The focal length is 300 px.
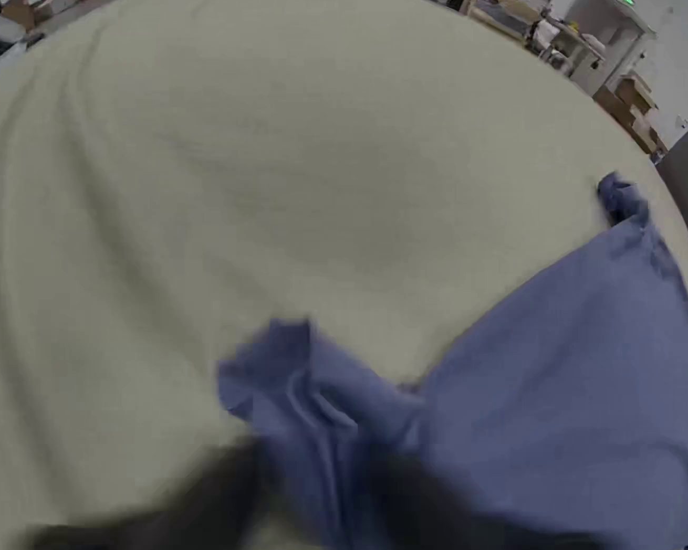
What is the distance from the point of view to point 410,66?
0.302 m

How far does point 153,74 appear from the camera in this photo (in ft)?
0.697

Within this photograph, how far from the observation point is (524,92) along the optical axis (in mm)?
399

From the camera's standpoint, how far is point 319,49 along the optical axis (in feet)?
0.904

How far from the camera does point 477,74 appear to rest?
361 millimetres

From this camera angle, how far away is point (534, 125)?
1.070 feet

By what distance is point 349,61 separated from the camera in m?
0.273
